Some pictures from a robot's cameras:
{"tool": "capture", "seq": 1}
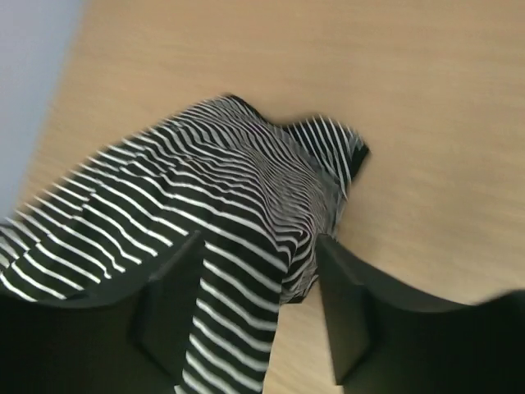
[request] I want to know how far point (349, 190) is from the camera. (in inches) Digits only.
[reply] 17.2
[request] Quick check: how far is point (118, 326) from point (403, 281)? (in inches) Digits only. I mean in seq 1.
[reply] 15.5
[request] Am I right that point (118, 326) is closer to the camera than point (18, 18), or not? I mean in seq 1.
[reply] Yes
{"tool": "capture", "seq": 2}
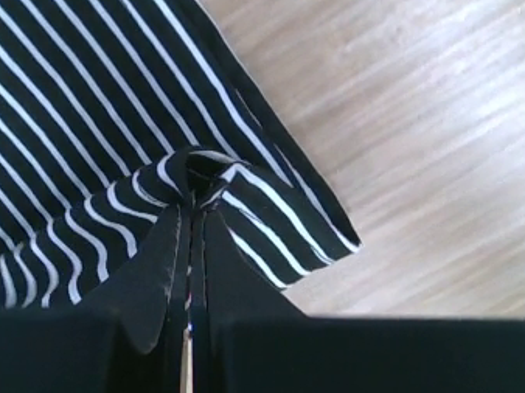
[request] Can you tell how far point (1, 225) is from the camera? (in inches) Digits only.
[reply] 9.4
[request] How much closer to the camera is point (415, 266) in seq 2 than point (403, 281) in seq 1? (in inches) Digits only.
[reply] 5.9
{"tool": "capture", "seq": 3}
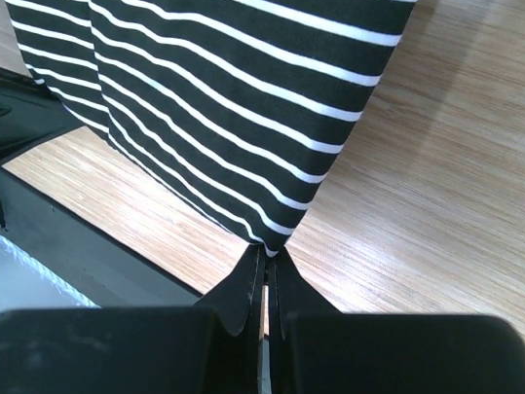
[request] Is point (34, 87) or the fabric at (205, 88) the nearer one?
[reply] fabric at (205, 88)
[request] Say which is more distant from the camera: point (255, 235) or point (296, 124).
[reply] point (255, 235)
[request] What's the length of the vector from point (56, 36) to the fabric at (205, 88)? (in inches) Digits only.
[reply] 3.6
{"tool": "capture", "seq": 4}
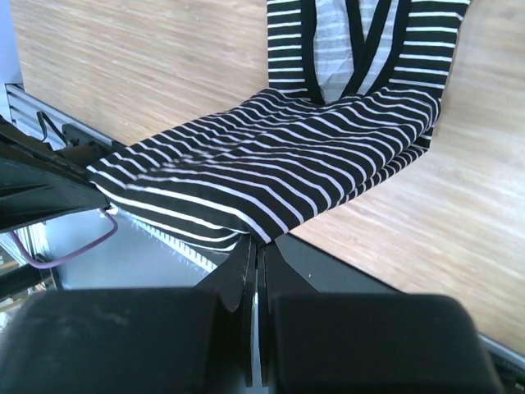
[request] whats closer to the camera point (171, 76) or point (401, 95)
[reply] point (401, 95)
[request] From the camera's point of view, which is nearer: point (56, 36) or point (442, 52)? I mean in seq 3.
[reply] point (442, 52)
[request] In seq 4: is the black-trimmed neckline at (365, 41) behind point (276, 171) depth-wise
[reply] Yes
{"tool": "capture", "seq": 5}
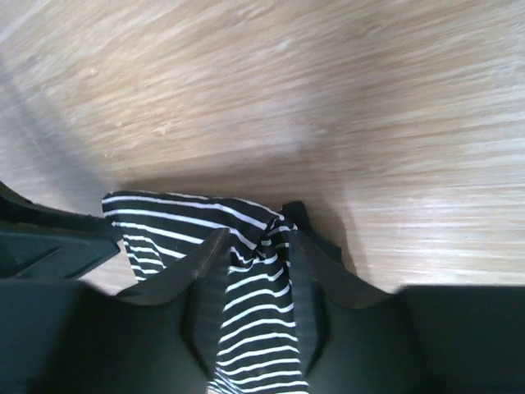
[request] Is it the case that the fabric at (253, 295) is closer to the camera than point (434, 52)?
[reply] No
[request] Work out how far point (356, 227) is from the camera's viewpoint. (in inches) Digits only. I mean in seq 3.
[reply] 6.3
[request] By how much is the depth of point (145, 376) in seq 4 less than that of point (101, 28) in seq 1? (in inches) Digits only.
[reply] 26.5
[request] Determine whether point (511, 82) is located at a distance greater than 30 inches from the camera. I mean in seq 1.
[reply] No
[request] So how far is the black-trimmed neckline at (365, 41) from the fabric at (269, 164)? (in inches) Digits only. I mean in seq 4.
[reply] 6.3
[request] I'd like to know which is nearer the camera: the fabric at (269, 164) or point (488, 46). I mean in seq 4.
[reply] fabric at (269, 164)
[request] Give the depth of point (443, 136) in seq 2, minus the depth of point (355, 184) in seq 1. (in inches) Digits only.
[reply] -8.2
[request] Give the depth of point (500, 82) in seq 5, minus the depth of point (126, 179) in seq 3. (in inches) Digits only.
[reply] -4.9
